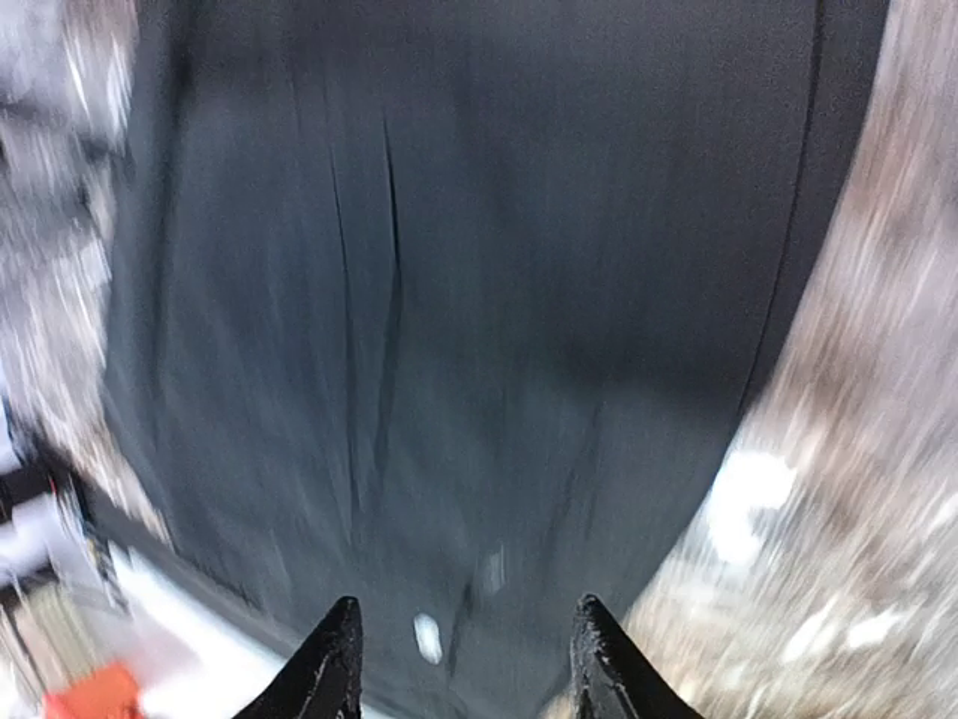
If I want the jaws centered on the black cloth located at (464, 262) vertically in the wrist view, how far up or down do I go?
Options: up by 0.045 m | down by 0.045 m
up by 0.045 m
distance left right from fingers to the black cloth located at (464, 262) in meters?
left by 0.001 m
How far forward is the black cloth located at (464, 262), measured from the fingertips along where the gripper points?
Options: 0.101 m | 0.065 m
0.101 m
